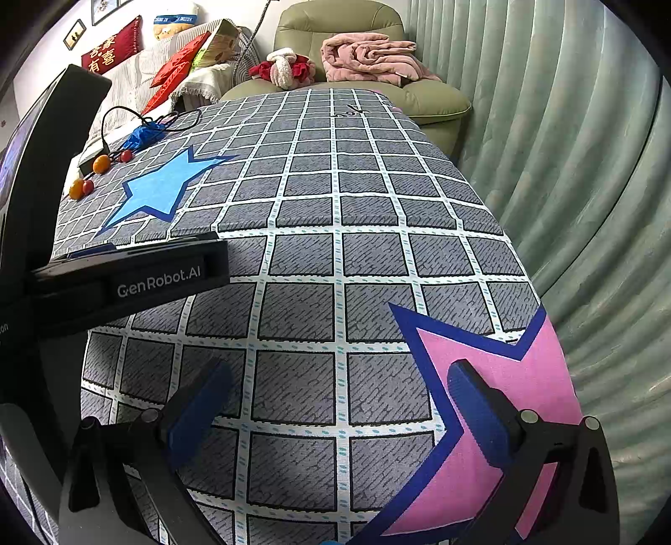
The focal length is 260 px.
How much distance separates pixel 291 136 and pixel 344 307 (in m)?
0.234

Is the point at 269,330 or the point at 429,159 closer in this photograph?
the point at 269,330

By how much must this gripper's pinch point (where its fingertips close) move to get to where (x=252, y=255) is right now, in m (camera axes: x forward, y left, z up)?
(0.022, 0.054, 0.056)

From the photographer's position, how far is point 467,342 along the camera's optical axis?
0.118 m

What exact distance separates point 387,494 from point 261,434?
0.059 metres

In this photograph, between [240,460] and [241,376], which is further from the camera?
[241,376]

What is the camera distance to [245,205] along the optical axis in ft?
0.591

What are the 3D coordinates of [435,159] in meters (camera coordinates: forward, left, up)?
(0.226, -0.098, 0.128)

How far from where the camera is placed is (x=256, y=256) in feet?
0.494

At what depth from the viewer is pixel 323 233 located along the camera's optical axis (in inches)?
6.35

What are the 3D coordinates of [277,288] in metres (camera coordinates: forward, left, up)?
(0.137, 0.033, -0.001)

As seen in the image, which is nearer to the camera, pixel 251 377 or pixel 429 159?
pixel 251 377

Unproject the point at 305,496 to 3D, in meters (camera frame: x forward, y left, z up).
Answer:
(0.079, 0.013, -0.084)

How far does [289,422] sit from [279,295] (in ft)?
0.213

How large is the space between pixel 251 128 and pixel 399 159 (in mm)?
206

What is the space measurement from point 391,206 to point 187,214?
0.160 m

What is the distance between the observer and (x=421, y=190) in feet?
0.621

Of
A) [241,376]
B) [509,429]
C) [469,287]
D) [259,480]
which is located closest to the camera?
[509,429]

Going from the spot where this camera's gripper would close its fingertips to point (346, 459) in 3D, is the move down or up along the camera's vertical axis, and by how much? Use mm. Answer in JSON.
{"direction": "down", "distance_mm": 34}

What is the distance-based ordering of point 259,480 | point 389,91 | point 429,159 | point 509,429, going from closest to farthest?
point 509,429, point 259,480, point 429,159, point 389,91

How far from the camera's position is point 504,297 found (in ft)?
0.432

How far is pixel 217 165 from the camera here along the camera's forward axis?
225 mm

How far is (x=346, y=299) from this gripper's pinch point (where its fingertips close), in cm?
3.0

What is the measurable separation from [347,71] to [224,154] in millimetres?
1017

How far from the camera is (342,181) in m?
0.196

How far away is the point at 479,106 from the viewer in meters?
0.694

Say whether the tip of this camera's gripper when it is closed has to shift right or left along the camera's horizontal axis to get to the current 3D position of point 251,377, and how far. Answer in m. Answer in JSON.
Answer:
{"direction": "left", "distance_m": 0.041}
